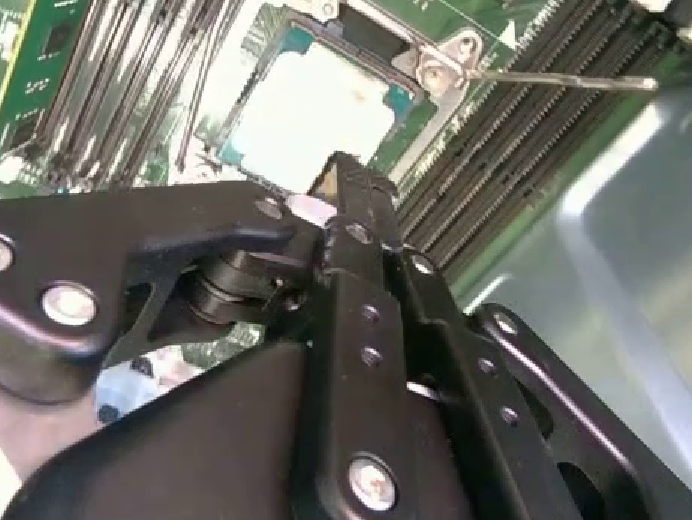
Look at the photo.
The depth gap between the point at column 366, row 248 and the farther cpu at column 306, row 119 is 71 millimeters.
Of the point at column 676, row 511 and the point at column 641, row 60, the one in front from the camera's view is the point at column 676, row 511.
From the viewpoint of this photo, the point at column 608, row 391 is 169 millimeters away.
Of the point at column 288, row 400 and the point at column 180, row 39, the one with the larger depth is the point at column 180, row 39.
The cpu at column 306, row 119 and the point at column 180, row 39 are 46 millimeters apart.
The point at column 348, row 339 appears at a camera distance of 83 millimeters.
